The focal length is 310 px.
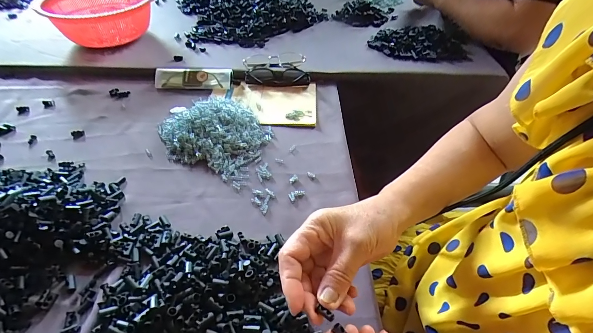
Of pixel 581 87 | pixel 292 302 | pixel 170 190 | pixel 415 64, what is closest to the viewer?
pixel 581 87

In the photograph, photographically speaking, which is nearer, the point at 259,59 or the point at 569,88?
the point at 569,88

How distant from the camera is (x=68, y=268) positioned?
14.36 inches

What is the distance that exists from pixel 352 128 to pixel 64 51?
0.68 metres

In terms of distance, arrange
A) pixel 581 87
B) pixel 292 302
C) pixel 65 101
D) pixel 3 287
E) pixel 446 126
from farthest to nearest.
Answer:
pixel 446 126, pixel 65 101, pixel 3 287, pixel 292 302, pixel 581 87

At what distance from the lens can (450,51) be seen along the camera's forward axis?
0.73 meters

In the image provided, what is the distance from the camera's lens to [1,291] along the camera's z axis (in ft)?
1.07

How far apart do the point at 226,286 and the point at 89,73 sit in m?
0.61

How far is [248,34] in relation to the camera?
0.76 m

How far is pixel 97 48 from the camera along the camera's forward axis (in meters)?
0.72

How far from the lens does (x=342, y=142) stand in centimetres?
52.6

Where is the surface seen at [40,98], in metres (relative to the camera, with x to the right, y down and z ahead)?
(-0.503, -0.134, 0.604)

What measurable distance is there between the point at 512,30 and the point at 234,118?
590 mm

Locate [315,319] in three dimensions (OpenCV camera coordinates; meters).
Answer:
(0.016, 0.124, 0.249)

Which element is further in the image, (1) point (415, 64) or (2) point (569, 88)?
(1) point (415, 64)

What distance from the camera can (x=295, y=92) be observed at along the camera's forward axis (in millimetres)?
638

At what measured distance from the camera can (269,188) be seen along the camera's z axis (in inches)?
17.67

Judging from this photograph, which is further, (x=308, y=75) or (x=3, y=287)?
(x=308, y=75)

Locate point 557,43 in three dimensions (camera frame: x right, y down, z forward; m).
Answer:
(0.206, -0.097, 0.242)

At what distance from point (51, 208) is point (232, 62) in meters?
0.49

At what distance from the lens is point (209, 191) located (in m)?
0.45

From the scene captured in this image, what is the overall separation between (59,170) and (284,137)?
352 mm

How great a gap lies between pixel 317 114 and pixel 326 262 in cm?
34.7
